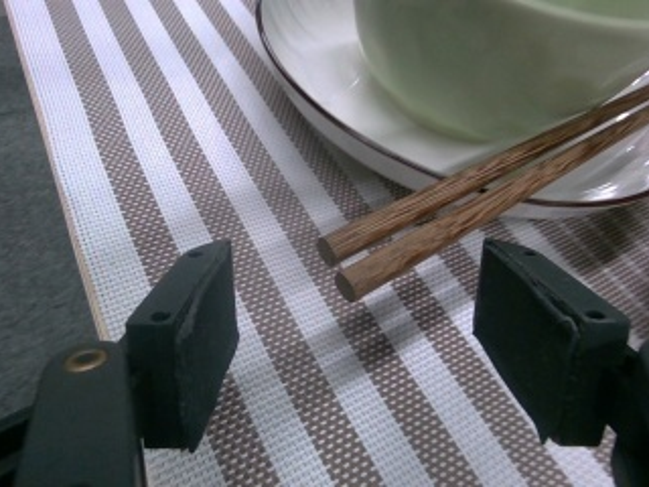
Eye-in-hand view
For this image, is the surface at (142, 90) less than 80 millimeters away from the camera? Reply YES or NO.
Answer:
NO.
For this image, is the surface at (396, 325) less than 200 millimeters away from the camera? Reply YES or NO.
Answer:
YES.
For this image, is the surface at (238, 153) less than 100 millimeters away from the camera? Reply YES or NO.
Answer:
NO.
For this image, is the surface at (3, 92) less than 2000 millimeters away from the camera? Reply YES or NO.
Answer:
YES.
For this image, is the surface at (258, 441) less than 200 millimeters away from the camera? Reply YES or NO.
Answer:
YES.
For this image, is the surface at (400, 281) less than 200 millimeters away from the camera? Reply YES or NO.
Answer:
YES.
